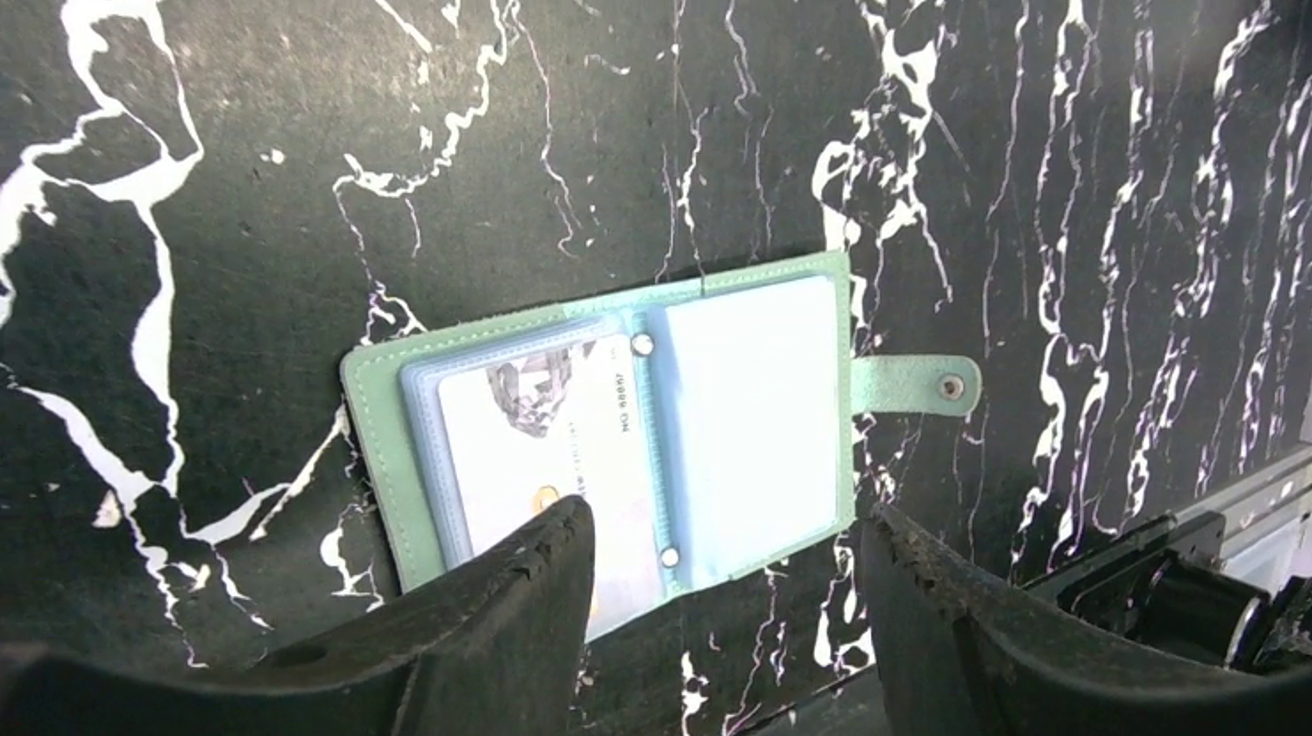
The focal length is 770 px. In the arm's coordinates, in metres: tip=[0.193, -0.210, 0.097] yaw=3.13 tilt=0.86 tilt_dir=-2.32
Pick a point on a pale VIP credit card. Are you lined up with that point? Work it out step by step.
Pale VIP credit card: pixel (539, 409)
Going straight down, the gripper lands at: (560, 423)
Error right in the image ≈ -0.005 m
Error up in the image ≈ 0.005 m
Image right, in the arm's axes = (cos(yaw), sin(yaw)) = (cos(3.13), sin(3.13)) = (-1.000, 0.012)
Image up, in the arm's axes = (-sin(yaw), cos(yaw)) = (-0.012, -1.000)
Move = error right × image right + error up × image up = -0.005 × (-1.000, 0.012) + 0.005 × (-0.012, -1.000) = (0.005, -0.005) m
New position = tip + move = (0.193, -0.210) + (0.005, -0.005) = (0.198, -0.215) m
Length of the move = √(0.005² + (-0.005)²) = 0.007 m
Lined up (within 0.02 m)? 0.007 < 0.02, so yes
